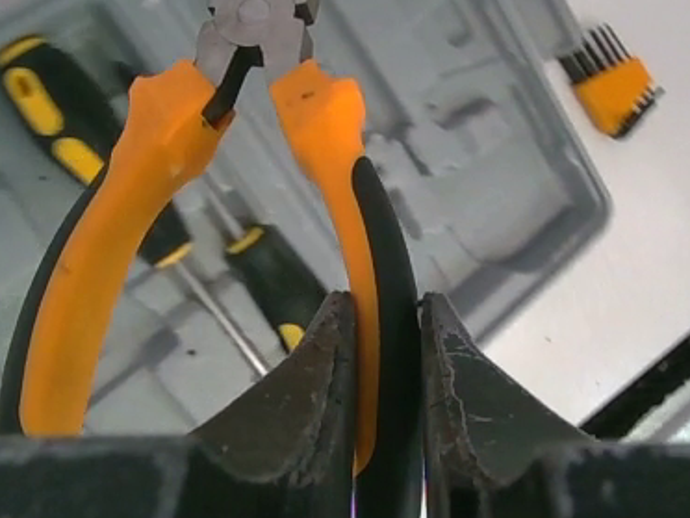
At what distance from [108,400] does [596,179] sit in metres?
0.222

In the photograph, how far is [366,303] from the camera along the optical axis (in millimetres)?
141

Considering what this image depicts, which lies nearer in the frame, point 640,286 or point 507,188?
point 507,188

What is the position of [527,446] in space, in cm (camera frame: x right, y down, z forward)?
(1.9, 1.9, 7.4)

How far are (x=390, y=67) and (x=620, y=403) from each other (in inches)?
8.28

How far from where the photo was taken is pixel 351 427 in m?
0.100

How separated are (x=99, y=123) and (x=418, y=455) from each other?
161 millimetres

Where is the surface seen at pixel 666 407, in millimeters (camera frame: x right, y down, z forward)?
(171, 79, 374)

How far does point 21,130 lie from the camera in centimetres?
24.7

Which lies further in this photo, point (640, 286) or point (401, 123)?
point (640, 286)

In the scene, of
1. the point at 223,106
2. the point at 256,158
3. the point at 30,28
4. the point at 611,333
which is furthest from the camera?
the point at 611,333

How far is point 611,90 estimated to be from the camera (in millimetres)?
336

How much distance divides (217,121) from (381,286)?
0.188 ft

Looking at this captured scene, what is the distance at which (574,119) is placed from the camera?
0.341 m

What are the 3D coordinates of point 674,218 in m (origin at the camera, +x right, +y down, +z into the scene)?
(0.174, -0.021, 0.369)

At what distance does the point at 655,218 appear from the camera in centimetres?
36.4

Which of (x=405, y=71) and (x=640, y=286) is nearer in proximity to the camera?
(x=405, y=71)

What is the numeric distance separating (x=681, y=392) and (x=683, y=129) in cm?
14.1

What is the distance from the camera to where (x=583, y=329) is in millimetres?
350

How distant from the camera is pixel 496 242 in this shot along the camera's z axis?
32.3cm

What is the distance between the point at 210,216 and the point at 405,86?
9.3 cm

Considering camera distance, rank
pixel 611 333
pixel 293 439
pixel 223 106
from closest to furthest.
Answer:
pixel 293 439, pixel 223 106, pixel 611 333

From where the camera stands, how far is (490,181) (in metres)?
0.318
